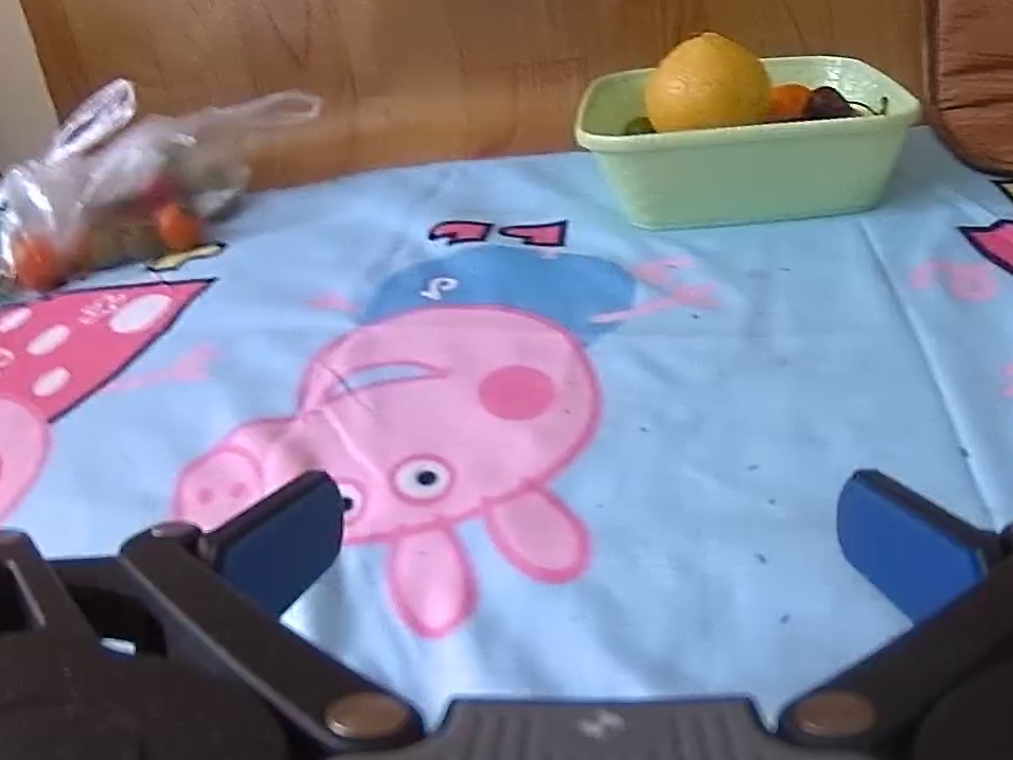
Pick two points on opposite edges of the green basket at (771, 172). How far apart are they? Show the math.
Actual size ≈ 15.0 cm
Opposite edges: (594, 154), (907, 128)
Apparent size = √((907 - 594)² + (154 - 128)²) = 314 px
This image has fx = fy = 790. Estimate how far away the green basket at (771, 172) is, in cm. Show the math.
Depth = focal length × actual size / apparent size = 790 × 15.0 / 314 = 37.7 cm
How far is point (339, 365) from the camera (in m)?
0.318
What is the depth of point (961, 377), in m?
0.253
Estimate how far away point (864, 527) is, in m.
0.131
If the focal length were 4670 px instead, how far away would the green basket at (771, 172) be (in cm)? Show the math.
Depth = focal length × actual size / apparent size = 4670 × 15.0 / 314 = 223.1 cm
